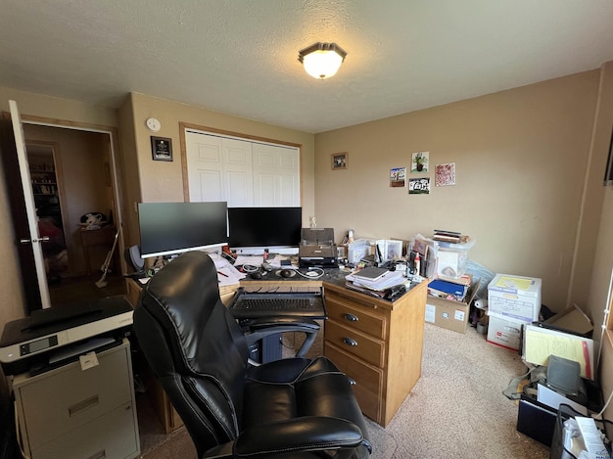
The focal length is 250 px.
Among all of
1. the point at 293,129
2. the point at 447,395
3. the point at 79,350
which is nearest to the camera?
the point at 79,350

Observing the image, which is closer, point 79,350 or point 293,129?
point 79,350

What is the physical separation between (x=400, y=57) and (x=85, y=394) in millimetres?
2726

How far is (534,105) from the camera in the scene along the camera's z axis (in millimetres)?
2258

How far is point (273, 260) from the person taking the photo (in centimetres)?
215

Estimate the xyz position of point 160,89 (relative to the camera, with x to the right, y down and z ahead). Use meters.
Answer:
(-1.39, -1.33, 2.35)

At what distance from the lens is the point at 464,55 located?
176 cm

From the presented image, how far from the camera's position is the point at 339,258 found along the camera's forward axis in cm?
213

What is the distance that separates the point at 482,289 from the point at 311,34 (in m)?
2.84

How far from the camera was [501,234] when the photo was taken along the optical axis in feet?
8.29

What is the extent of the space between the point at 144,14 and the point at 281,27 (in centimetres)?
75

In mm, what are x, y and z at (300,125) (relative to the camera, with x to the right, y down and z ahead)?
(-92, -1540, 3655)

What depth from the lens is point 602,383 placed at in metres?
1.46

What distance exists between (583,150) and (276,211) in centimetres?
267

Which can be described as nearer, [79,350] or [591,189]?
[79,350]

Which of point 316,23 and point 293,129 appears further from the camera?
point 293,129

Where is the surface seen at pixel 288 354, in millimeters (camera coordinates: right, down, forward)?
(-156, 1088, 2159)

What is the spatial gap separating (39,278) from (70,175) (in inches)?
106

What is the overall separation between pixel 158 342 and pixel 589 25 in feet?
8.83

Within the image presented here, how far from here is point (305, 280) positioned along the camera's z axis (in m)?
1.71

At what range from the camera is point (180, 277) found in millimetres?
819

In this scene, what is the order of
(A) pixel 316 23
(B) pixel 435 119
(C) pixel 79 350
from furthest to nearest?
(B) pixel 435 119 → (A) pixel 316 23 → (C) pixel 79 350

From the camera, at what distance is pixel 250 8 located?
4.36 feet
